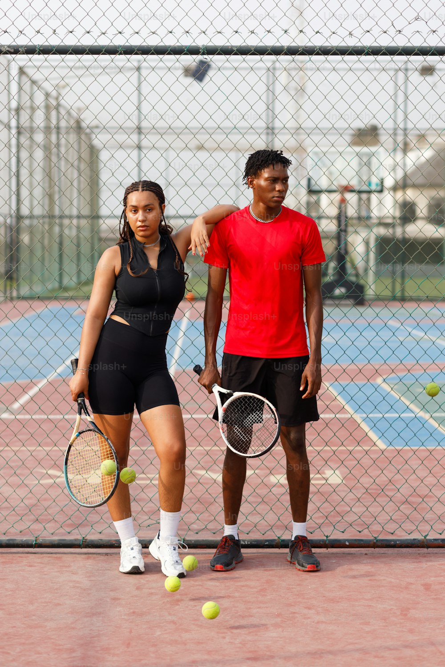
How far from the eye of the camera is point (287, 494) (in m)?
5.55

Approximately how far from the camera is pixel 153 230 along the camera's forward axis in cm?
396

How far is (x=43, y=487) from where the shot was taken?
18.7 ft

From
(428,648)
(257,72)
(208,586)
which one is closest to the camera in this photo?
(428,648)

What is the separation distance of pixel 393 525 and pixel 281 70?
20.0 meters

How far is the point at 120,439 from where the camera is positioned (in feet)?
13.0

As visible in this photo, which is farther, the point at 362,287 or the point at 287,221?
the point at 362,287

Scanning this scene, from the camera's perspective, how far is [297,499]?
13.9 feet

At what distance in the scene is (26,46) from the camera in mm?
4336

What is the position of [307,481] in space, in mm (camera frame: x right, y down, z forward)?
(467, 810, 4168)

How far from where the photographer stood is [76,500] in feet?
12.5

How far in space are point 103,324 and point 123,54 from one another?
5.15 feet

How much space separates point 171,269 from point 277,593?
1723mm

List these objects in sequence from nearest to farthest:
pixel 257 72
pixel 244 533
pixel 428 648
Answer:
pixel 428 648 → pixel 244 533 → pixel 257 72

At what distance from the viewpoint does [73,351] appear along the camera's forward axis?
1477cm

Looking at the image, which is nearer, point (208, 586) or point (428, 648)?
point (428, 648)

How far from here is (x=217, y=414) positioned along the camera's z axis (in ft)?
13.4

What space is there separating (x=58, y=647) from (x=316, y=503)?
254cm

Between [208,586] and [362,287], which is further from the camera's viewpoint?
[362,287]

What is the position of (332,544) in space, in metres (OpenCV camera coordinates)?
(0.62, 1.20, 4.33)

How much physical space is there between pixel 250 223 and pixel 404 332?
14.6 metres

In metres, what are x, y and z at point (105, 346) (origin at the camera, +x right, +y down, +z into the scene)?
(-0.61, 0.07, 3.93)

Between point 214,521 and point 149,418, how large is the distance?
136cm
